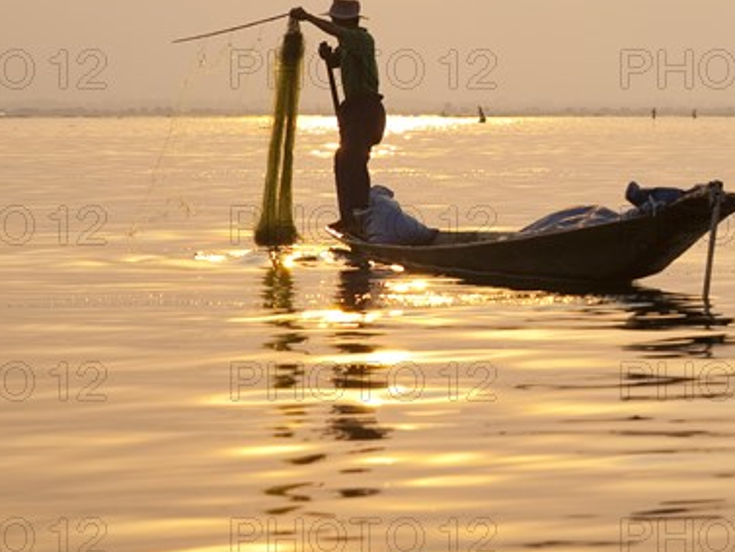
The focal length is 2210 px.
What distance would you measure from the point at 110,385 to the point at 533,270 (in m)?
8.19

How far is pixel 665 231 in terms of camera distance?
21.2 meters

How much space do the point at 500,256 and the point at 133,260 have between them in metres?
6.97

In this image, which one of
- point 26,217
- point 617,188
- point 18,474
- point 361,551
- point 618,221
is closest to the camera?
point 361,551

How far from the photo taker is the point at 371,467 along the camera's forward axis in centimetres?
1153

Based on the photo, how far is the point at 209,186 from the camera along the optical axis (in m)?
60.0

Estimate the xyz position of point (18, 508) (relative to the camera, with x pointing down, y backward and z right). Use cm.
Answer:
(110, -1050, -165)

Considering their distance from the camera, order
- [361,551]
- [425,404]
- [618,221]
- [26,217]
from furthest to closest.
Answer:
[26,217] > [618,221] > [425,404] > [361,551]

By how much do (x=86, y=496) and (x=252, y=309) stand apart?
10038 millimetres

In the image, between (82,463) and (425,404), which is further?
(425,404)

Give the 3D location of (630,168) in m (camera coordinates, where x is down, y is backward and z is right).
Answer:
(-3.52, -72.50, 8.65)

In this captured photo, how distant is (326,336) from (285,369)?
227 cm

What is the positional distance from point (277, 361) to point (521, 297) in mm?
5784

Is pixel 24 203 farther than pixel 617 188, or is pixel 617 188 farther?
pixel 617 188

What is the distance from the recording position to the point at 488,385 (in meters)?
15.0

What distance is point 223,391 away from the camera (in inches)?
580

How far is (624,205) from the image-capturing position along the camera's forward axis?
44.6m

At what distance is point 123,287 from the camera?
2377 centimetres

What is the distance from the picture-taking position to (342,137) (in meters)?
26.2

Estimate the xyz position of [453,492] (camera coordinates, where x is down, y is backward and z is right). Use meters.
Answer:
(1.06, -10.84, 0.42)

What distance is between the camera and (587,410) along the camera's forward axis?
13.8m

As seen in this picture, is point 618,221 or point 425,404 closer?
point 425,404

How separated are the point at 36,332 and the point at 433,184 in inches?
1632
